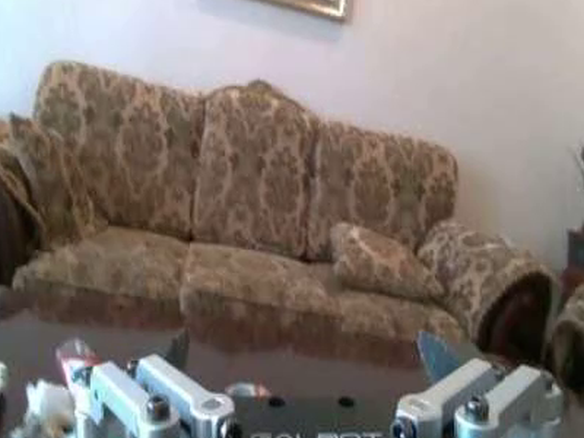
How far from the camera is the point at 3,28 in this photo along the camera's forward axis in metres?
2.10

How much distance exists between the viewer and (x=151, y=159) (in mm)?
1971

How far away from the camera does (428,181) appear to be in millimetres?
2185

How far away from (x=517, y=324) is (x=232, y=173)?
1.17 metres

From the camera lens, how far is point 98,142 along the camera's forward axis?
1918 millimetres

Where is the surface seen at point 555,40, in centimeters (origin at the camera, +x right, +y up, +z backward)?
(140.9, 72.2, -255.4)

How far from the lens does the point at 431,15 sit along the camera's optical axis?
8.019ft

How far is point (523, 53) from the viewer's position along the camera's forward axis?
253.4cm

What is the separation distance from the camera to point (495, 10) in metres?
2.49

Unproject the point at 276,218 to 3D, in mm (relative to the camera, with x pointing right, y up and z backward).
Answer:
(-70, 6, -2062)

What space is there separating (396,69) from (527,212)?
0.92 meters

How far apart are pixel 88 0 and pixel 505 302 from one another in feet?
6.55

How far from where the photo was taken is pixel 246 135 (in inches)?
81.58

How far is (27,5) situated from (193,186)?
102.1 cm

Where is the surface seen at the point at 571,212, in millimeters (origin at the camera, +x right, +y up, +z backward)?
(1518, 31, -2633)

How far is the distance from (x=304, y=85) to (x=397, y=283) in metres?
0.98

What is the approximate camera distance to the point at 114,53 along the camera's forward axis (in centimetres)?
218.6

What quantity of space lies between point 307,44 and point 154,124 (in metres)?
0.84
